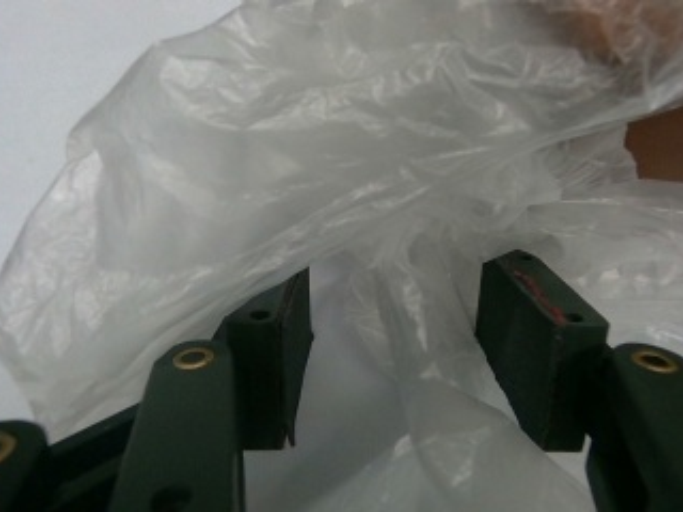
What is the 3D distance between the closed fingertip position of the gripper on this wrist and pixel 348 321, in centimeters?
2.1

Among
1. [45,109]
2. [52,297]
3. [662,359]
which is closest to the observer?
[662,359]

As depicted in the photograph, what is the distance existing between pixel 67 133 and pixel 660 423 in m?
0.145

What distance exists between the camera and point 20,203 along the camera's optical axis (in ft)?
0.388

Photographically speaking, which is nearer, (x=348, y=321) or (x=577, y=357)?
(x=577, y=357)

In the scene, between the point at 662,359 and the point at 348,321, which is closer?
the point at 662,359

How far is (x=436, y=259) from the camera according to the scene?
10.4 cm

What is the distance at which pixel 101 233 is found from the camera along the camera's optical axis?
10.4cm

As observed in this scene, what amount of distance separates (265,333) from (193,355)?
0.038 feet

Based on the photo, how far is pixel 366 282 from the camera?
109 millimetres

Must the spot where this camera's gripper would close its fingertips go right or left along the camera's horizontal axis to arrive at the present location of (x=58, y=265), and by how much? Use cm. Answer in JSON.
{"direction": "left", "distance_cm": 6.8}

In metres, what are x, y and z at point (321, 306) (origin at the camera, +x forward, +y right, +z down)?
(0.111, -0.005, 0.012)

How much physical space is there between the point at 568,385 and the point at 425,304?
0.038m

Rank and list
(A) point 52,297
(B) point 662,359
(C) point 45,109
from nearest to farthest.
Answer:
1. (B) point 662,359
2. (A) point 52,297
3. (C) point 45,109

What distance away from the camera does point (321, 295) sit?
0.366 ft

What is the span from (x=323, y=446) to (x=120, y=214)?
0.069m

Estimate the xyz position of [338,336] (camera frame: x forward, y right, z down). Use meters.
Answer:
(0.109, -0.001, 0.019)

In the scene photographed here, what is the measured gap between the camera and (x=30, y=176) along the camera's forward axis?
0.123 m

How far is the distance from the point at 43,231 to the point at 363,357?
7.7 cm

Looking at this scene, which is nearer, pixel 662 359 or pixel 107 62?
pixel 662 359

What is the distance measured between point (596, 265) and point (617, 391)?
0.052 m

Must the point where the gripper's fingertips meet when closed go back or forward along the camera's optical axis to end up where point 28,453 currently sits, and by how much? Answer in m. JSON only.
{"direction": "back", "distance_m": 0.054}

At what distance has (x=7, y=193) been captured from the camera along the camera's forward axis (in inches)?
4.97

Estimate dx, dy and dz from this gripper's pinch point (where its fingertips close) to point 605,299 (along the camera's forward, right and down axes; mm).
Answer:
(-2, 54, 15)

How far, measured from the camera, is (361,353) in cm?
10.8

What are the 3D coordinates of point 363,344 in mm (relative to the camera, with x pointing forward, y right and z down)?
(109, 5, 21)

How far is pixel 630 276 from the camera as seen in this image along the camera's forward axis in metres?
0.106
